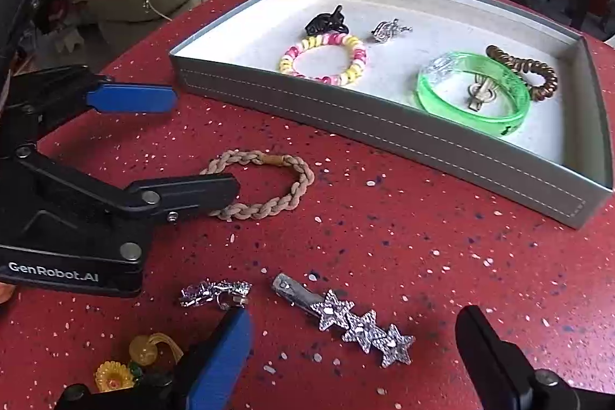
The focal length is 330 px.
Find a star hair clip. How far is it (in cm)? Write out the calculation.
Position in the image: (333, 310)
Edge pixels: (275, 278), (409, 357)
Size in pixels = √((409 - 275)² + (357 - 278)²) = 156 px
Actual size ≈ 6.3 cm
Distance from the camera = focal length · actual size / size in pixels = 330 · 6.3 / 156 = 13.3 cm
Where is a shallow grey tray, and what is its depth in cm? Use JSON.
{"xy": [553, 165], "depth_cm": 12.9}
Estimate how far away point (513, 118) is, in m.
0.17
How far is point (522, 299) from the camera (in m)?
0.14
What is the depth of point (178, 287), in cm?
14.1
